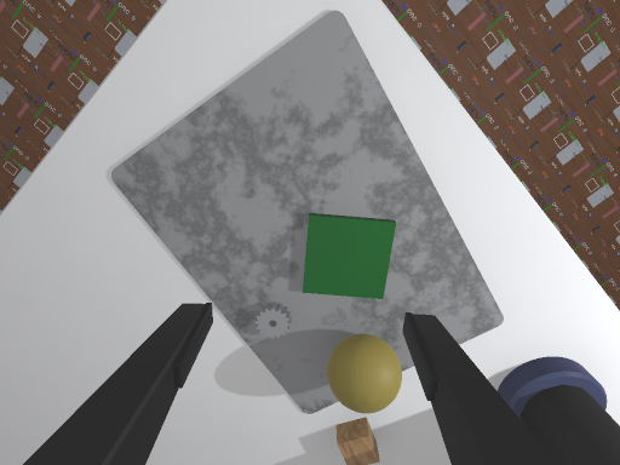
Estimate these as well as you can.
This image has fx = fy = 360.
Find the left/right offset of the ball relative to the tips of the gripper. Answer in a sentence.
That's 4.0 cm to the right.
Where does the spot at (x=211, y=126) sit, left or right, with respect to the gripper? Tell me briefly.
Left!
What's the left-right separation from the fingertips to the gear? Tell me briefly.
For the gear: 3.5 cm to the left.
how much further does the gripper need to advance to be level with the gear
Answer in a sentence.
The gear is 16.1 cm ahead.
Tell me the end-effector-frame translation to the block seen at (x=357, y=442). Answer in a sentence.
Shift 4.3 cm to the right, 24.2 cm down and 15.1 cm forward.
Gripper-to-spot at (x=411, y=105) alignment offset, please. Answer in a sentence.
Go 7.0 cm to the right and 6.3 cm up.
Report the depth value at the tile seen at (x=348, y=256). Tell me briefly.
Looks like 29.1 cm.
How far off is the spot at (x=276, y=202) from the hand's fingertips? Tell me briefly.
17.5 cm from the fingertips.
